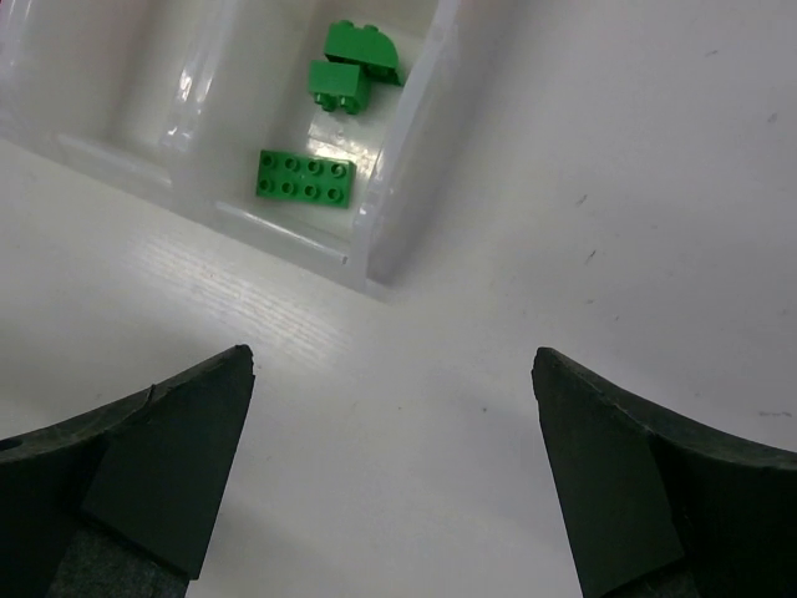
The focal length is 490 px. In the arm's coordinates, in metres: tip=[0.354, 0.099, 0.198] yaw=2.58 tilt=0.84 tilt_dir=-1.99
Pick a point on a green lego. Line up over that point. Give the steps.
Green lego: pixel (289, 177)
Spot straight below the gripper: (446, 312)
Offset right in the image ~ -0.105 m
Offset up in the image ~ 0.091 m
Image right, in the arm's axes = (cos(yaw), sin(yaw)) = (cos(2.58), sin(2.58)) = (-0.846, 0.533)
Image up, in the arm's axes = (-sin(yaw), cos(yaw)) = (-0.533, -0.846)
Move = offset right * image right + offset up * image up = -0.105 * (-0.846, 0.533) + 0.091 * (-0.533, -0.846) = (0.040, -0.133) m
New position = tip + move = (0.354, 0.099) + (0.040, -0.133) = (0.394, -0.034) m
Length of the move = sqrt(0.040**2 + (-0.133)**2) = 0.139 m
Lined up to begin with (within 0.02 m)? 0.139 >= 0.02, so no
